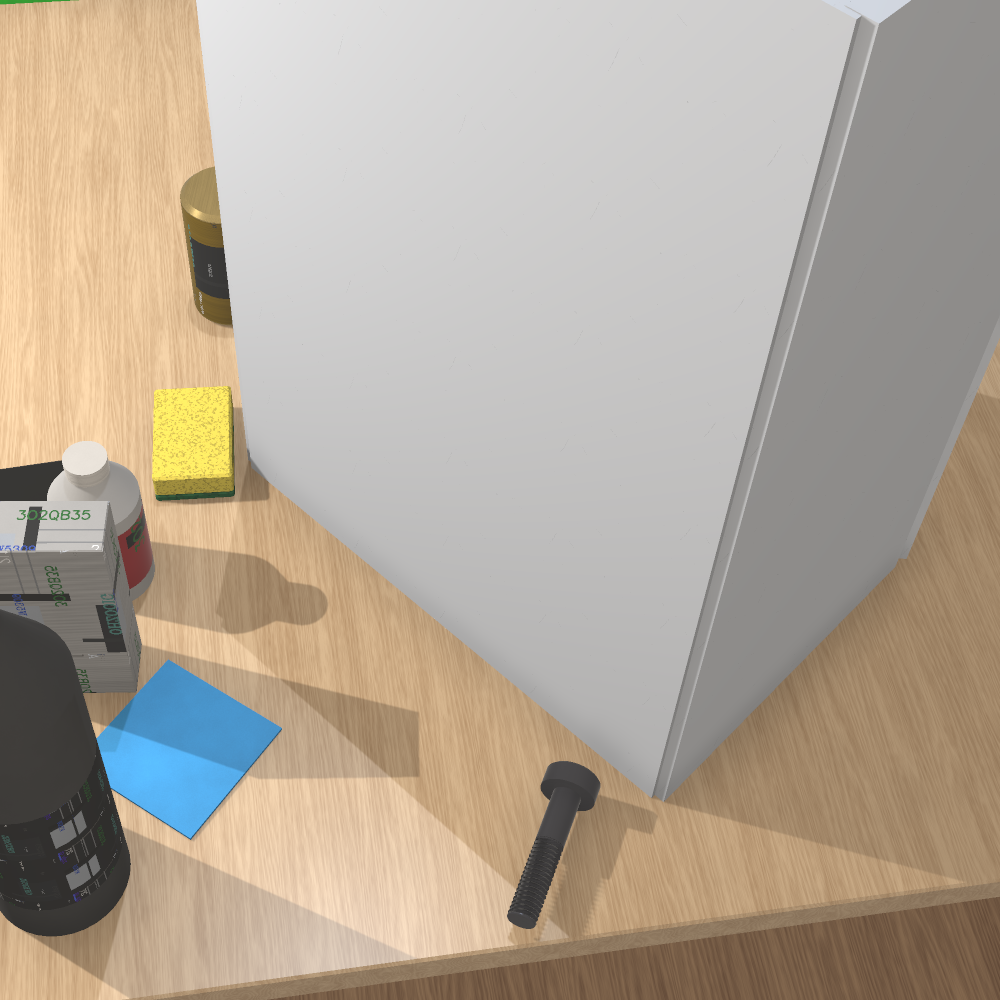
What depth does the camera see the sponge located at [193, 443] at?
(A) 1245 mm
(B) 2168 mm
Answer:
A
What depth would a depth sensor at the camera report for the bolt located at [552, 836]?
(A) 108 mm
(B) 231 mm
(C) 494 mm
(D) 1058 mm
Answer:
D
Which lies at the greater depth: the point at [54, 285] or the box located at [72, 585]?
(A) the point at [54, 285]
(B) the box located at [72, 585]
Answer:
A
When you look at this picture and think about how far things are from the camera, which would you say is nearer, the point at [133, 822] or the point at [671, 577]?
(A) the point at [133, 822]
(B) the point at [671, 577]
Answer:
B
The box located at [72, 585] from the sponge located at [193, 443], distance?
(A) 439 mm
(B) 234 mm
Answer:
B
How far is the tile located at [182, 748] from me, looking through this camera?
(A) 1113 mm
(B) 2167 mm
Answer:
A
So how far away from us is the point at [505, 813] in this picture?
(A) 1098 mm
(B) 714 mm
(C) 1689 mm
(D) 2598 mm
Answer:
A
